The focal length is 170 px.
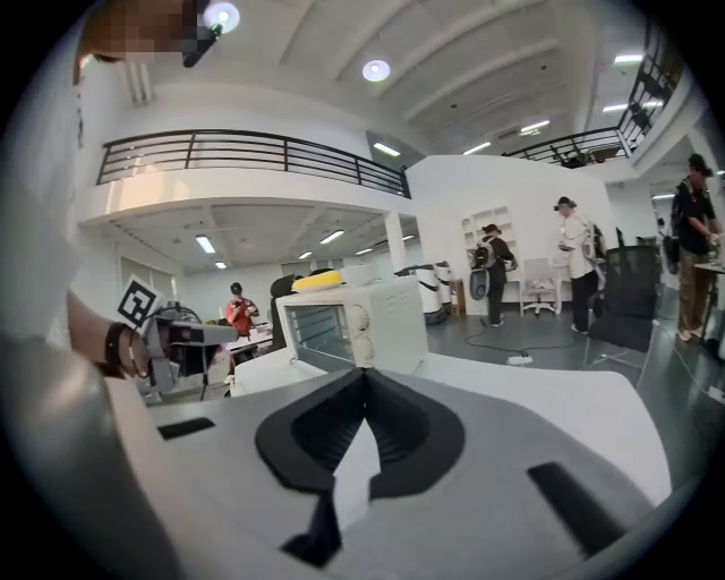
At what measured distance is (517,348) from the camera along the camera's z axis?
4.744ft

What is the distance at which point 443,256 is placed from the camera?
3422mm

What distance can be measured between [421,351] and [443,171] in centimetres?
399.6

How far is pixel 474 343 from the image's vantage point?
1.857 metres

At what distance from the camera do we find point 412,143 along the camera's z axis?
414.1 cm

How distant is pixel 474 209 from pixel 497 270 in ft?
4.666

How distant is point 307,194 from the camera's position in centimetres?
237.4

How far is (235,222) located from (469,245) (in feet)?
15.042

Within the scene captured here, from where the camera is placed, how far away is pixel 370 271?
40.9 centimetres

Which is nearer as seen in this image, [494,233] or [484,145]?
[494,233]

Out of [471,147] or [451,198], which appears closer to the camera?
[451,198]

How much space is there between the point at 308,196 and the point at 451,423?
113.01 inches

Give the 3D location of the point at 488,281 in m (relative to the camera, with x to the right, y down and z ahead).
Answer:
(1.788, -0.028, 2.138)

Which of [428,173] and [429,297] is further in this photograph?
[428,173]

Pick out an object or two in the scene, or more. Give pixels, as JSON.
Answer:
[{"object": "oven", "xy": [347, 322]}]

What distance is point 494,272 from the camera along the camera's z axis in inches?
82.62

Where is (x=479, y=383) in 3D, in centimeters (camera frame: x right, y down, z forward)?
(27.7, 24.2, 33.0)

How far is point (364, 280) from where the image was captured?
0.402 meters
